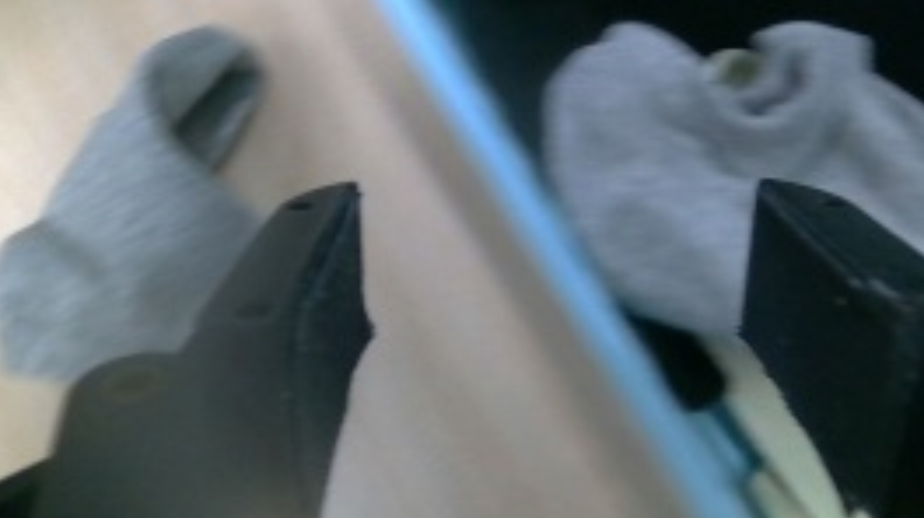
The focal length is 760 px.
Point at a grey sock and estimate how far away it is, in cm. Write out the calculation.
Position in the image: (106, 274)
Opposite edges: (33, 372), (257, 76)
Span in the image = √((257 - 33)² + (372 - 76)²) = 371 px
Actual span ≈ 9.8 cm
Distance = focal length × actual span / span in the image = 760 × 9.8 / 371 = 20.1 cm
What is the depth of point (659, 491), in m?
0.20
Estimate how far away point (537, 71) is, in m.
0.18
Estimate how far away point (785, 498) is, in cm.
18.1
